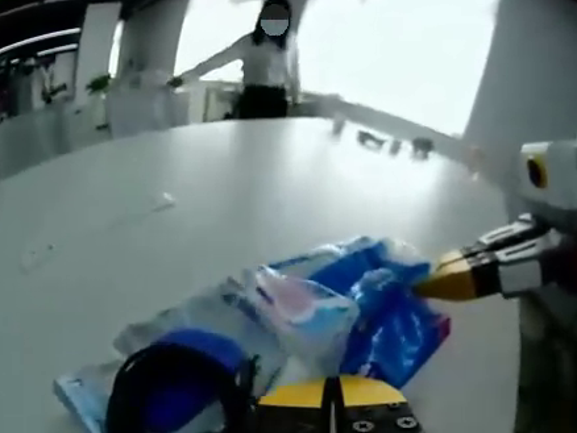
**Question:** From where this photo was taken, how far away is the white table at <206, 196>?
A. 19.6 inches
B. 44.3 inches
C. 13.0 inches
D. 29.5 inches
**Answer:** A

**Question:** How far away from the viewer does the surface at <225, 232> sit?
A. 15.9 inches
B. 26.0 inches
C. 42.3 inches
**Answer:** A

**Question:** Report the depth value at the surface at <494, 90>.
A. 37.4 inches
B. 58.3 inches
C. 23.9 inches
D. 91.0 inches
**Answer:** B

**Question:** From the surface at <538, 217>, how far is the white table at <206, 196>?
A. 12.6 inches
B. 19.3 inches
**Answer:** B

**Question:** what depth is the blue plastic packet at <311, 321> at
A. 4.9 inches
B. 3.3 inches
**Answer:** A

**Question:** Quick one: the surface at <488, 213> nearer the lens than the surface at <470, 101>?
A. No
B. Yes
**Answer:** B

